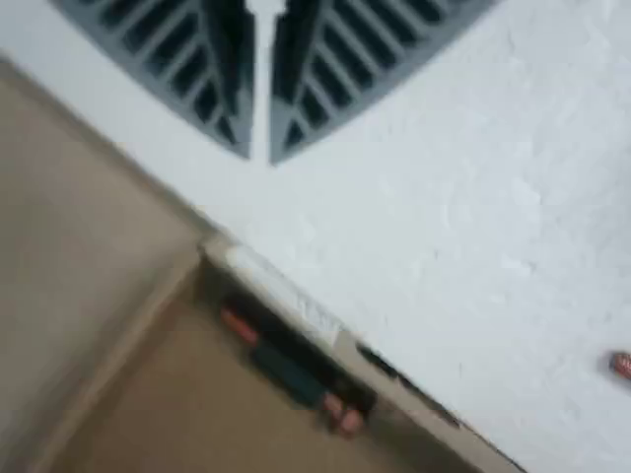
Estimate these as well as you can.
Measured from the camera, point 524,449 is 31 cm away.
